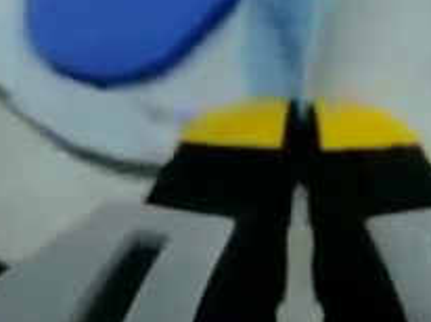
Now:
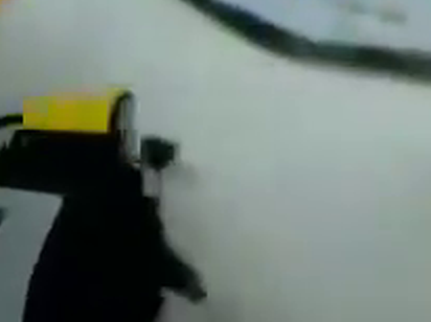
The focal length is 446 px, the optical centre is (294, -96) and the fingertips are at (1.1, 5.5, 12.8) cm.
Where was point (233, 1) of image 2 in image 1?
[36, 113]
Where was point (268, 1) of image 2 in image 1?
[71, 109]
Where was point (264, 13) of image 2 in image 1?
[65, 125]
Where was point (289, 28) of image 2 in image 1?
[90, 141]
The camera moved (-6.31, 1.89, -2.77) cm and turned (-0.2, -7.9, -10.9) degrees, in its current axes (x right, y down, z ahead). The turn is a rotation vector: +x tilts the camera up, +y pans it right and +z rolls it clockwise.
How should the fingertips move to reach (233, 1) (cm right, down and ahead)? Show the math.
In image 1: (36, 113)
Lens distortion: too large to triangulate
Estimated depth: about 17.0 cm
Right of the camera = (x - centre x) * depth / focal length = (233 - 294) * 17.0 / 446 = -2.3 cm
Down from the camera = (y - centre y) * depth / focal length = (1 - (-96)) * 17.0 / 446 = 3.7 cm
From the fingertips = (right, down, depth) - fingertips = (-2.3, 3.7, 17.0) - (1.1, 5.5, 12.8) = (-3.4, -1.8, 4.2) cm
Between the fingers? no
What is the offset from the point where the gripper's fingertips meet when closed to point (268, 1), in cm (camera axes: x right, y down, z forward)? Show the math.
In image 1: (71, 109)
Lens distortion: too large to triangulate
Estimated depth: about 17.2 cm
Right of the camera = (x - centre x) * depth / focal length = (268 - 294) * 17.2 / 446 = -1.0 cm
Down from the camera = (y - centre y) * depth / focal length = (1 - (-96)) * 17.2 / 446 = 3.7 cm
From the fingertips = (right, down, depth) - fingertips = (-1.0, 3.7, 17.2) - (1.1, 5.5, 12.8) = (-2.1, -1.8, 4.4) cm
Between the fingers? no
